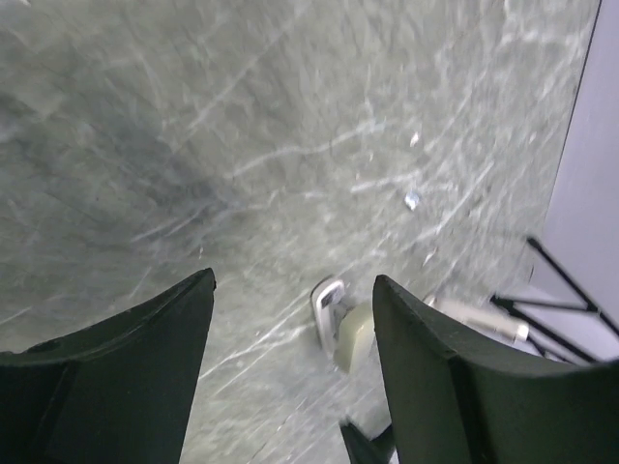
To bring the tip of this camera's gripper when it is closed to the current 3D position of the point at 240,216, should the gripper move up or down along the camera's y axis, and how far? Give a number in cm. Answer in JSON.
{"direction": "up", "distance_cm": 2.8}

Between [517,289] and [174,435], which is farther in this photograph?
[517,289]

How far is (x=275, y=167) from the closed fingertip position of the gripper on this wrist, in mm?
85

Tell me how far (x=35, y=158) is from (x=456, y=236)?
0.42 metres

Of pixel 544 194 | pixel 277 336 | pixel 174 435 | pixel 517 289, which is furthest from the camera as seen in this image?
pixel 517 289

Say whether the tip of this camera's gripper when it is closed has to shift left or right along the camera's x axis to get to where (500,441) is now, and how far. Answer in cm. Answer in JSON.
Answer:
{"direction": "right", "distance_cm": 3.5}

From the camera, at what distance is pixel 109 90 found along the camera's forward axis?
14.1cm

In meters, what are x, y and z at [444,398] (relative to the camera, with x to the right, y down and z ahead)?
(0.026, 0.031, 0.071)

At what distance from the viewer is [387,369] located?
12.1 cm

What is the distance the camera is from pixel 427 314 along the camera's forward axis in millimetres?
100

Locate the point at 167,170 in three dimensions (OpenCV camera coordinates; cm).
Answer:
(-6.4, -2.9, 17.2)

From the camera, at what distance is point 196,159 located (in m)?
0.18

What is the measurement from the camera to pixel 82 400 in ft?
0.21

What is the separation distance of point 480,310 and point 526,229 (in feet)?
0.95

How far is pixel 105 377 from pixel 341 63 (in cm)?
19.0

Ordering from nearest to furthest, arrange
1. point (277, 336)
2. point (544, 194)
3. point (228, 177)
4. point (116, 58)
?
point (116, 58) < point (228, 177) < point (277, 336) < point (544, 194)

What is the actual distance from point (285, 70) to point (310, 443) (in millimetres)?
460

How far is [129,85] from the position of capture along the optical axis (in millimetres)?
144

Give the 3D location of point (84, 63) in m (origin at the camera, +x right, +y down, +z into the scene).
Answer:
(-0.078, -0.060, 0.131)

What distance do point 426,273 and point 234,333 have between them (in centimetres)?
26.4

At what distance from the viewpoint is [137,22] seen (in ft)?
0.45

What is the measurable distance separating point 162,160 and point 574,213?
0.76 meters

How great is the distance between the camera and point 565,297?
89.9 cm

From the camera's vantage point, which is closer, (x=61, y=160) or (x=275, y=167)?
(x=61, y=160)

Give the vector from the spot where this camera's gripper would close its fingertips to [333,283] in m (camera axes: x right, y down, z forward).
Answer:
(0.027, 0.024, 0.168)

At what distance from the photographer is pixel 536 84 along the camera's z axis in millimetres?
383
